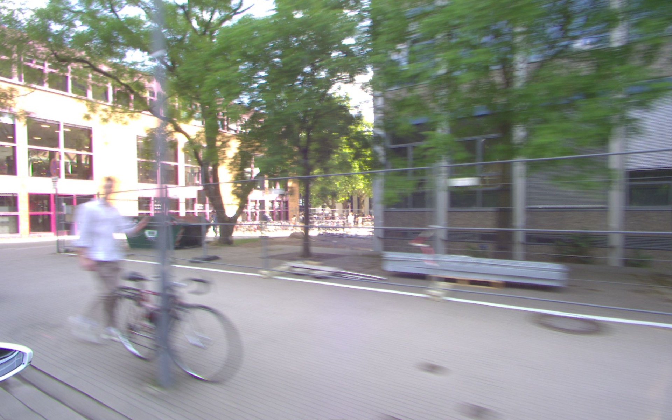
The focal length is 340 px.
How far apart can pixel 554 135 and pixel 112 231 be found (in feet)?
19.1

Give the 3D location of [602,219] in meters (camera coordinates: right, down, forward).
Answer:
(8.48, 0.11, 10.93)

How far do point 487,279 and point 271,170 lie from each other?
473cm

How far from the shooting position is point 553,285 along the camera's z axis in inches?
215

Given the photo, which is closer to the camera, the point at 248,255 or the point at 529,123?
the point at 529,123

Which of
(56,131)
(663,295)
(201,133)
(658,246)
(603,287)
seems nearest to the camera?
(663,295)

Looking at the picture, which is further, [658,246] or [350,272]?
[658,246]

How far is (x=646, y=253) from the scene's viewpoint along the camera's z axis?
10.4 meters

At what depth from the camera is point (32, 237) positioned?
2071 cm

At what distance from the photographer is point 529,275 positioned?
560 cm

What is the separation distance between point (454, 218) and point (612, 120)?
27.0 feet

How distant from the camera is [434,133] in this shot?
18.3 feet

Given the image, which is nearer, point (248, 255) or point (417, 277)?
point (417, 277)

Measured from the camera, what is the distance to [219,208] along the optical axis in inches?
668

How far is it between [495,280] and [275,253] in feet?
23.1

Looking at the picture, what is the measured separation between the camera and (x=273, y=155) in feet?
23.9

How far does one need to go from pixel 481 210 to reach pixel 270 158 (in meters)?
8.98

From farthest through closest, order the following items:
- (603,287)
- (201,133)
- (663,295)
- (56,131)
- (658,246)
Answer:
(56,131)
(658,246)
(201,133)
(603,287)
(663,295)

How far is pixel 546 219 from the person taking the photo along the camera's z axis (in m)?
11.8

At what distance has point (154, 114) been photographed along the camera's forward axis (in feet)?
9.38

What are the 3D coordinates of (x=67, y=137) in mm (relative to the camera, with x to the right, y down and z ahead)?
(-22189, -6232, 28330)

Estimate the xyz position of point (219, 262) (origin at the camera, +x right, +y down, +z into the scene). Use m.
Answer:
(-3.08, 1.17, 9.08)

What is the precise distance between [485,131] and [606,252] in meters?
7.70
